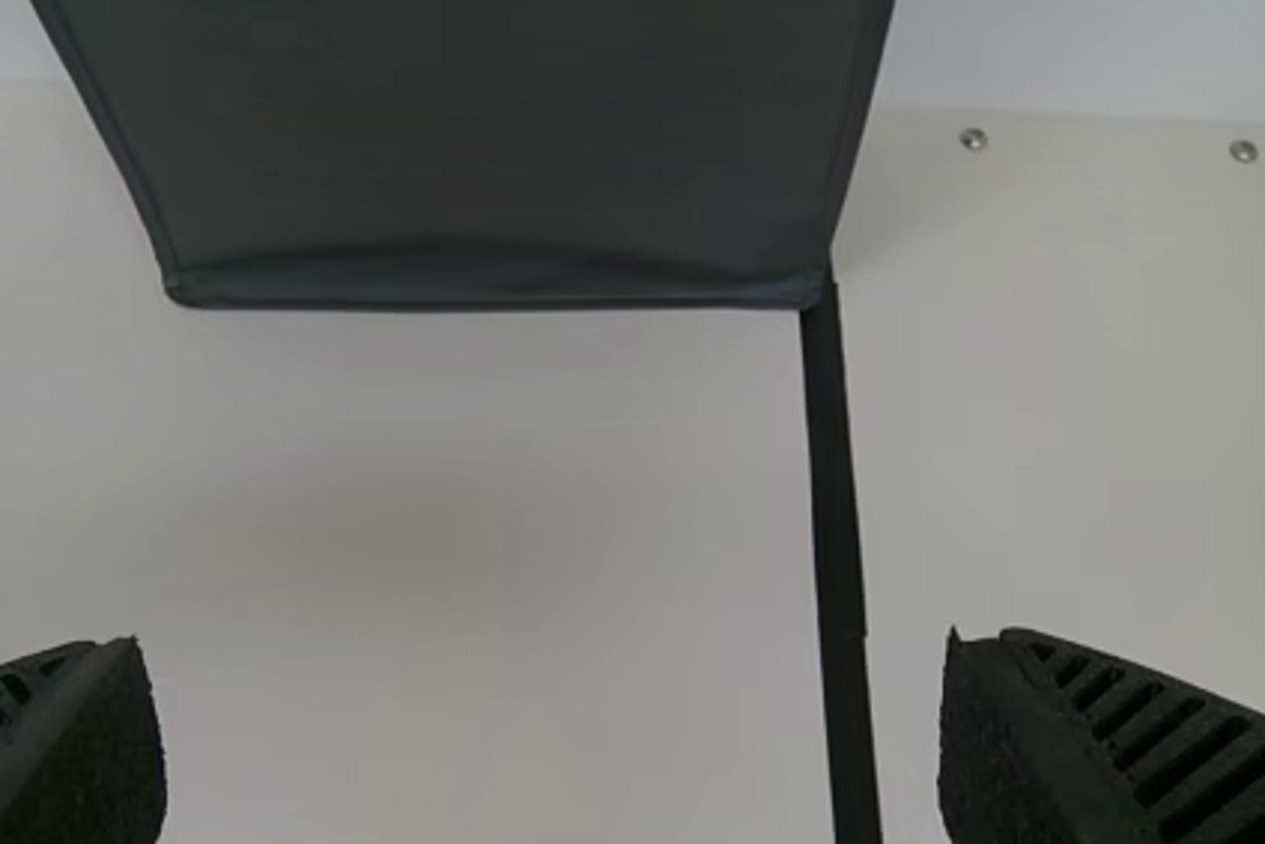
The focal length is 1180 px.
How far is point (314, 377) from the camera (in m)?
0.512
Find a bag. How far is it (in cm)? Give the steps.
Position in the image: (377, 93)
Endpoints: (82, 93), (869, 93)
Size in the image = 869 - 82 = 787 px
Physical size ≈ 28.9 cm
Distance from the camera = focal length * physical size / size in the image = 1180 * 28.9 / 787 = 43.3 cm
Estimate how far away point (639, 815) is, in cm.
43.6
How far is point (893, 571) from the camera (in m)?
0.484
